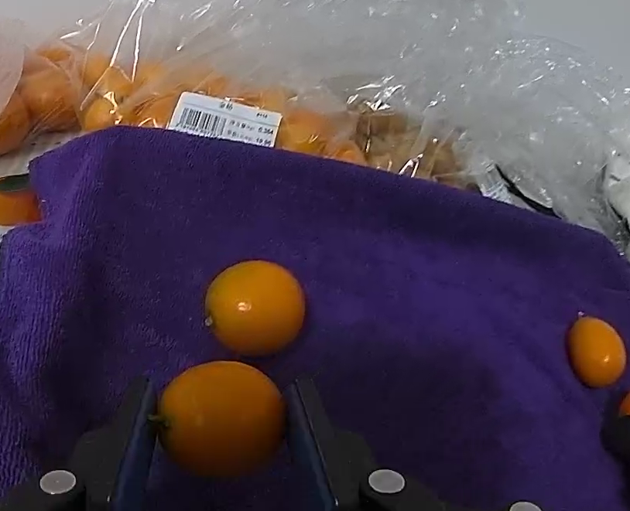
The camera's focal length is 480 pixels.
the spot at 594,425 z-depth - 20.4 centimeters.
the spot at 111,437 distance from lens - 8.2 centimeters.
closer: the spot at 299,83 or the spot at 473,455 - The spot at 473,455.
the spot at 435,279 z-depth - 24.1 centimeters.
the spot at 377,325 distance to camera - 20.3 centimeters.
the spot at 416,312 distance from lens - 21.8 centimeters.
